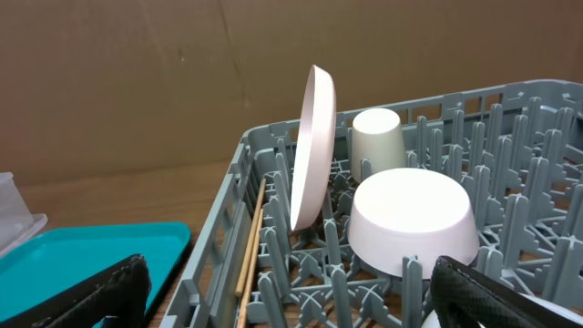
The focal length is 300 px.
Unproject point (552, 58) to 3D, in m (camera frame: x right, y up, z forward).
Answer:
(0.463, 0.183, 0.515)

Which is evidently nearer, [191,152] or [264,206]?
[264,206]

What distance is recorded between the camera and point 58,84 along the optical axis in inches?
24.15

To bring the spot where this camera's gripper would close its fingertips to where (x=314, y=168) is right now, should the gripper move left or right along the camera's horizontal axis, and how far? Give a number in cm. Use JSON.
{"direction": "right", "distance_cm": 2.2}

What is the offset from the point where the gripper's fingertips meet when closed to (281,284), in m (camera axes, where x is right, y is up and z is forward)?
(-0.007, -0.083, 0.190)

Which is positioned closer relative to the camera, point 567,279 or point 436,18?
point 567,279

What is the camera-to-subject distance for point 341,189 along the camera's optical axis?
438 mm

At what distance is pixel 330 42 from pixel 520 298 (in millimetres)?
529

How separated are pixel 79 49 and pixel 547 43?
86.1cm

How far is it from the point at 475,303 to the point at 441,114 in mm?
465

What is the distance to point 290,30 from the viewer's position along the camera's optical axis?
529mm

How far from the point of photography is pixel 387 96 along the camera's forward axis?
1.862ft

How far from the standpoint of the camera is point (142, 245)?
42.3cm

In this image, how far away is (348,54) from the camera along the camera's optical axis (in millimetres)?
539

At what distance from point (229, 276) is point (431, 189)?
0.667 ft

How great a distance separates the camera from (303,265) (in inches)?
11.88

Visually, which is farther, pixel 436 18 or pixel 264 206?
pixel 436 18

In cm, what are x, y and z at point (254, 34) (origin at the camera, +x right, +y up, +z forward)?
(-6.2, 23.4, 53.7)

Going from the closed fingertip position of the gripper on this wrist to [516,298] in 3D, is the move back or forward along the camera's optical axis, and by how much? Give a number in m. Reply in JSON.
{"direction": "back", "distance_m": 0.030}

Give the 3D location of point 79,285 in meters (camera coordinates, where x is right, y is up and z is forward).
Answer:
(-0.050, -0.030, 0.070)

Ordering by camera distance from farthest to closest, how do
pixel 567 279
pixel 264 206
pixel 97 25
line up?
pixel 97 25 → pixel 264 206 → pixel 567 279

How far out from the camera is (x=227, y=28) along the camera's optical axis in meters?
0.535

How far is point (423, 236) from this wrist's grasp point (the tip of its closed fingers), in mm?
170

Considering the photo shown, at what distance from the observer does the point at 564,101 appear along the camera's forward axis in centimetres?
42.6

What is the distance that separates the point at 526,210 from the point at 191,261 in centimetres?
27.3

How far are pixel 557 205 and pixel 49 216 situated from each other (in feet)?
2.649

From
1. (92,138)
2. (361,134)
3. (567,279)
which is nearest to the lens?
(567,279)
